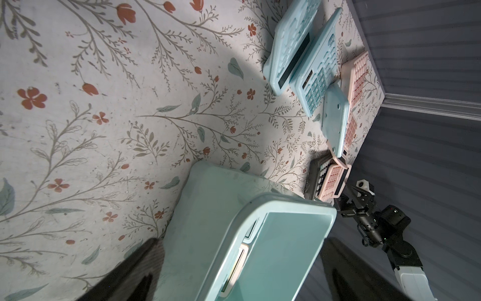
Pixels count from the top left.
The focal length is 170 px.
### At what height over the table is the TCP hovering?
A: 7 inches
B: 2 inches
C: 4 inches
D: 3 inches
A

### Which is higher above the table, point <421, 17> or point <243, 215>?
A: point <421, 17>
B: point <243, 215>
B

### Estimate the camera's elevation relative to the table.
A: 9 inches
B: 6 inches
A

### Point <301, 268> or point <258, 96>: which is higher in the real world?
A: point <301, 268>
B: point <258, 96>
A

